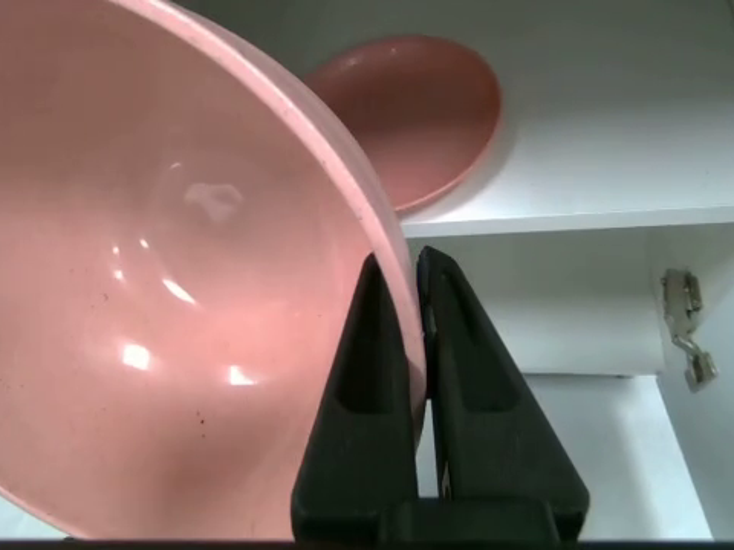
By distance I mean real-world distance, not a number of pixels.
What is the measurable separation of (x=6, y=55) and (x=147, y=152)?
4.0 centimetres

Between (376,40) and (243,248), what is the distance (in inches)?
10.85

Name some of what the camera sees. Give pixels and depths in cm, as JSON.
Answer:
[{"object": "pink bowl", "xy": [118, 306], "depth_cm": 16.8}, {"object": "cupboard shelf", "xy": [623, 168], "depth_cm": 29.8}]

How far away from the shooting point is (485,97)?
32.6 cm

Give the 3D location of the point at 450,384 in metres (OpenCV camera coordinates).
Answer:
(0.014, 0.018, 0.083)

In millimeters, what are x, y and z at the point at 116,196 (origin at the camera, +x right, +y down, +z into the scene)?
(-79, -25, 158)

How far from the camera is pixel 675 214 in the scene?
28.3 centimetres

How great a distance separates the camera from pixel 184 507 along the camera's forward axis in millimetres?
151

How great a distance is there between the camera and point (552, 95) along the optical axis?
33.5 centimetres

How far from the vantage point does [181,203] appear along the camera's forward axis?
15.9 centimetres

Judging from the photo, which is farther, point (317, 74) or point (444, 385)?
point (317, 74)

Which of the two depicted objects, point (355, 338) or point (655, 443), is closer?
point (355, 338)

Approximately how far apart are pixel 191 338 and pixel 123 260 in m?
0.034

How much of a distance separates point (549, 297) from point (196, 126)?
49.6 cm

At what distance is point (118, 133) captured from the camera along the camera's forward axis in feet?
0.471

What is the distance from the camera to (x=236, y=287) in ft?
0.546

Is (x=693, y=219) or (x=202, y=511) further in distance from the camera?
(x=693, y=219)

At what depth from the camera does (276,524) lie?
138mm
